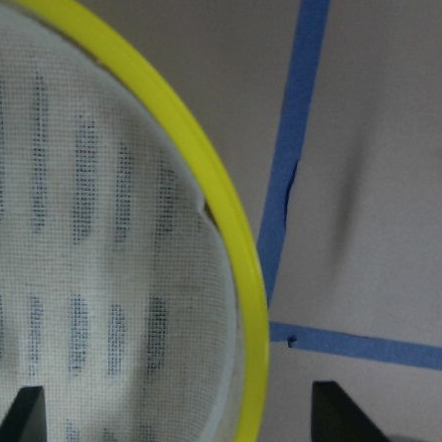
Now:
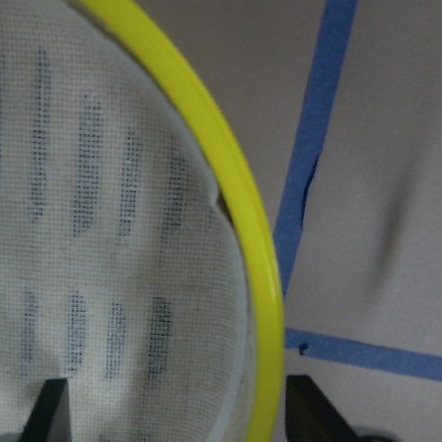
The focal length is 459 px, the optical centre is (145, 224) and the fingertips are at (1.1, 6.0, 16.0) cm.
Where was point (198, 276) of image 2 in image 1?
[190, 277]
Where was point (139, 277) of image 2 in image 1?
[136, 280]
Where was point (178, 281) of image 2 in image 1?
[171, 282]
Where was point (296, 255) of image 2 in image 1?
[281, 254]
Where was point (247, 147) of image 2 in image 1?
[232, 156]
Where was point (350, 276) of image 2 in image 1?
[331, 272]
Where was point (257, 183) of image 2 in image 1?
[237, 190]
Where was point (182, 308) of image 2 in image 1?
[176, 307]
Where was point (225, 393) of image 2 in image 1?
[219, 384]
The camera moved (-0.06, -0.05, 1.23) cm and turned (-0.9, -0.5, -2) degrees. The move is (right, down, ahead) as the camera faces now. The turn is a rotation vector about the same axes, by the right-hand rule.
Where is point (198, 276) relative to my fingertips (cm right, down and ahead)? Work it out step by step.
In image 1: (190, 277)
Lens distortion: small
With the camera's turn undone = (190, 277) rotated by (0.9, 0.5, 2) degrees = (192, 271)
Disparity in x = 192 - 198 = -6 px, too small to triangulate
Depth ≈ 14.0 cm
Right of the camera = (x - centre x) × depth / focal length = (198 - 145) × 14.0 / 459 = 1.6 cm
Down from the camera = (y - centre y) × depth / focal length = (276 - 224) × 14.0 / 459 = 1.6 cm
From the fingertips = (right, down, depth) - fingertips = (1.6, 1.6, 14.0) - (1.1, 6.0, 16.0) = (0.5, -4.4, -2.0) cm
Between the fingers? no
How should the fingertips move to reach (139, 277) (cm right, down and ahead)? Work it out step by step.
In image 1: (136, 280)
Lens distortion: small
With the camera's turn undone = (136, 280) rotated by (0.9, 0.5, 2) degrees = (138, 272)
Disparity in y = 272 - 277 = -5 px, too small to triangulate
Depth ≈ 14.4 cm
Right of the camera = (x - centre x) × depth / focal length = (139 - 145) × 14.4 / 459 = -0.2 cm
Down from the camera = (y - centre y) × depth / focal length = (277 - 224) × 14.4 / 459 = 1.7 cm
From the fingertips = (right, down, depth) - fingertips = (-0.2, 1.7, 14.4) - (1.1, 6.0, 16.0) = (-1.3, -4.3, -1.6) cm
Between the fingers? no
